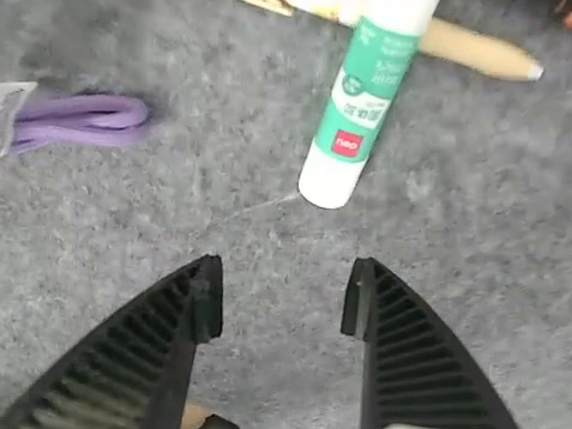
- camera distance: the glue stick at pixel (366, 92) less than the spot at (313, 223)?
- Yes.
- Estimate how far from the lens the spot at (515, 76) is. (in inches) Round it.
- 8in.
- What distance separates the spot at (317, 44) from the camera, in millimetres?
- 188mm.
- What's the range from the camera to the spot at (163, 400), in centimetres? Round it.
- 9cm.
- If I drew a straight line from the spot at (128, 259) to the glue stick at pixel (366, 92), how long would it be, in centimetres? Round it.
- 12cm.
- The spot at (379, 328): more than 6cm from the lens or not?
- Yes.
